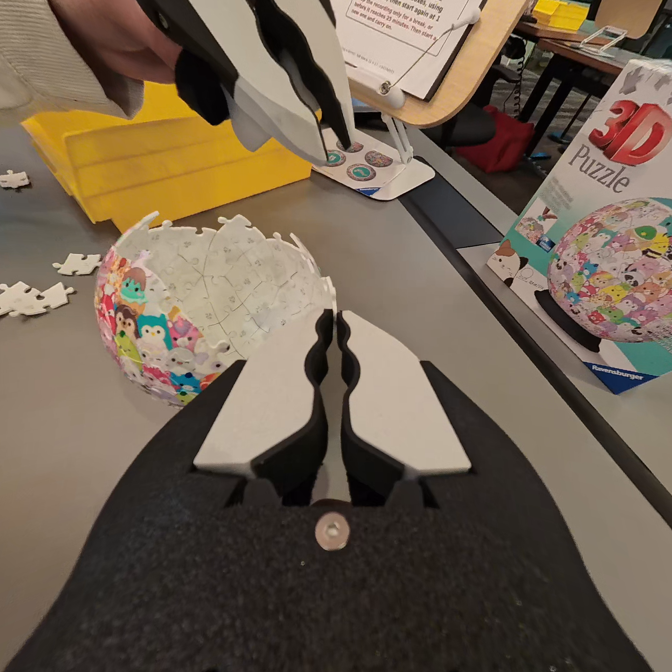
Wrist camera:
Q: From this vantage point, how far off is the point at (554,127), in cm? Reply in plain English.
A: The camera sees the point at (554,127) at a depth of 282.2 cm.
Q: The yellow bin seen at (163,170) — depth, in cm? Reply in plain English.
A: Relative to the camera, the yellow bin seen at (163,170) sits at a depth of 28.3 cm.
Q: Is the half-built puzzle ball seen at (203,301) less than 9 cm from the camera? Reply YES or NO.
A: NO
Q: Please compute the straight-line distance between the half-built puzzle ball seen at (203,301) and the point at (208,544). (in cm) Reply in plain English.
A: The straight-line distance between the half-built puzzle ball seen at (203,301) and the point at (208,544) is 15.8 cm.
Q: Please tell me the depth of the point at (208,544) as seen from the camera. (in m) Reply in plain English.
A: Seen from the camera, the point at (208,544) lies at a depth of 0.047 m.
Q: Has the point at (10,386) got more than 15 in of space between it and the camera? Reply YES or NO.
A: NO
